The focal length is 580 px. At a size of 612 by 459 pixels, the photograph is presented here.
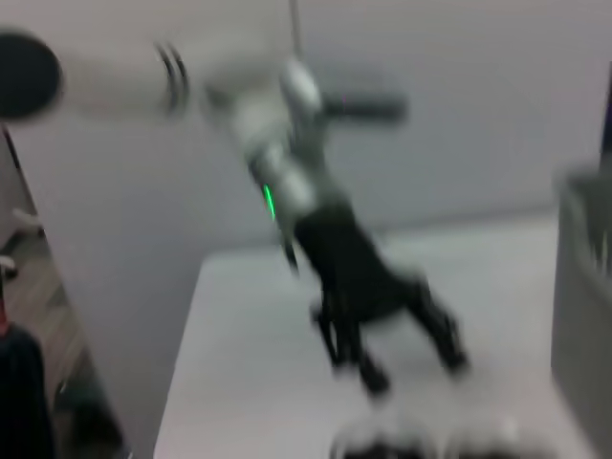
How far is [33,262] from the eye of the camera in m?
2.36

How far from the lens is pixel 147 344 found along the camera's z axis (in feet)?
2.84

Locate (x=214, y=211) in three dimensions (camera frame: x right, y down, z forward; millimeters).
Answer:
(-130, -29, 775)

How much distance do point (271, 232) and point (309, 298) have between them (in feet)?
0.59

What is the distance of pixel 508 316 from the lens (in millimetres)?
560

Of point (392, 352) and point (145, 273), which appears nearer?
point (392, 352)

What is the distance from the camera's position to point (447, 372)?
50.5 centimetres

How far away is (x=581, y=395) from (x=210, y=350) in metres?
0.33

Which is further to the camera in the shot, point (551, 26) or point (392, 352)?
point (551, 26)

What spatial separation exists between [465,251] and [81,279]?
1.681 feet

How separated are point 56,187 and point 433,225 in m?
0.49

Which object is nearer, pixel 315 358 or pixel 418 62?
pixel 315 358

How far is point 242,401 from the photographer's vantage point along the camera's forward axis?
1.672 feet

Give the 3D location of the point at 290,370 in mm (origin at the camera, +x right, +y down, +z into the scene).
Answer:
(-20, 127, 536)

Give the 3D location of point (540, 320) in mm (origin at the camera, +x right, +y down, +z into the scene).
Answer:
(215, 82, 548)

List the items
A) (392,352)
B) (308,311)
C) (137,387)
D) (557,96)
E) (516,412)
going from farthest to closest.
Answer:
(137,387)
(557,96)
(308,311)
(392,352)
(516,412)

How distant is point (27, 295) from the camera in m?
2.13

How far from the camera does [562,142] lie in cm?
75.5

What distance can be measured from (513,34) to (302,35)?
0.816 feet

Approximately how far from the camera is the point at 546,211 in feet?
2.44

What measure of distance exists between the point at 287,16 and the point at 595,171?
1.244ft

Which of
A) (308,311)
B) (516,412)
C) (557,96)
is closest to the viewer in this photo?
(516,412)

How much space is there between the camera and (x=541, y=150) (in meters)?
0.76
